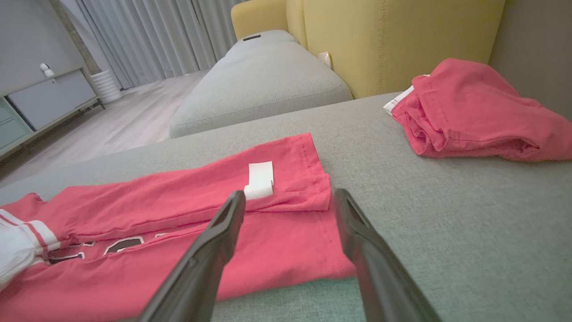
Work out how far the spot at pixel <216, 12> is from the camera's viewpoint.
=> 307.2 cm
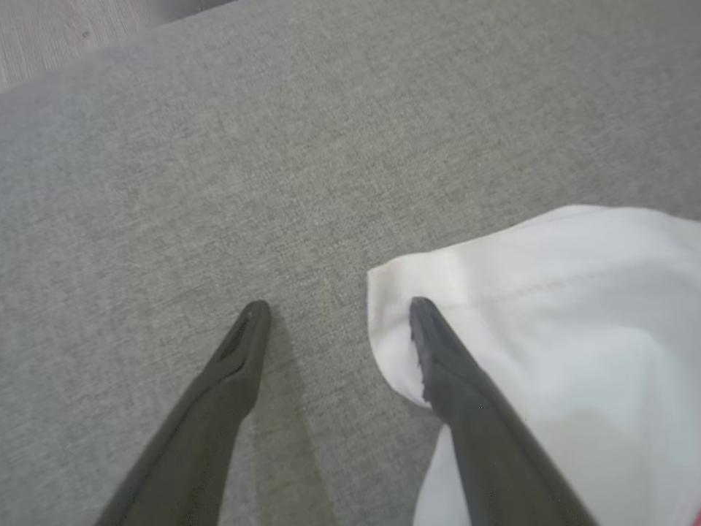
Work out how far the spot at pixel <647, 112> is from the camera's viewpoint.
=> 12.0 cm
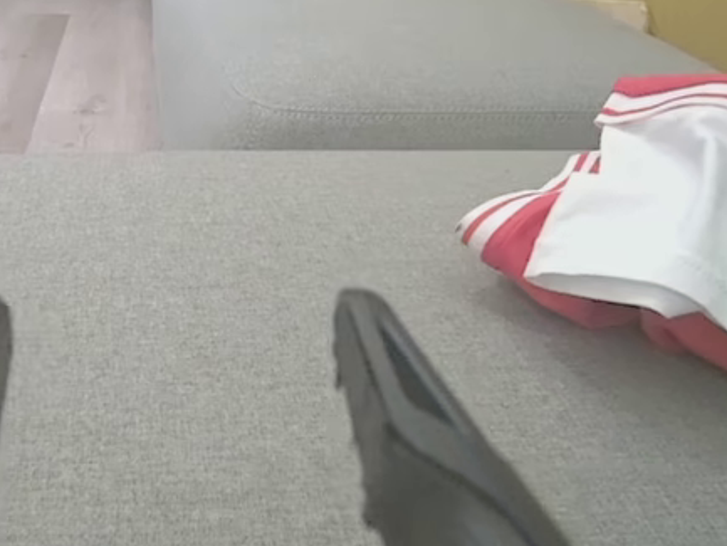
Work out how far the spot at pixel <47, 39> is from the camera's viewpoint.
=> 206.7 cm
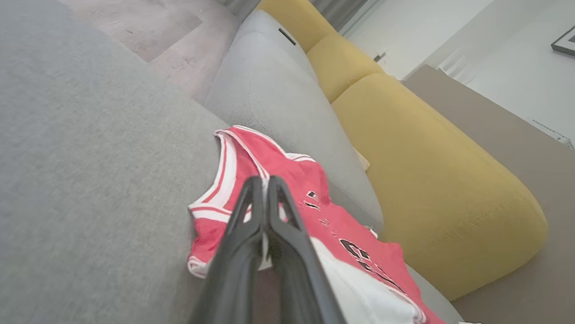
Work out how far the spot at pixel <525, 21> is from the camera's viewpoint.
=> 181.4 cm
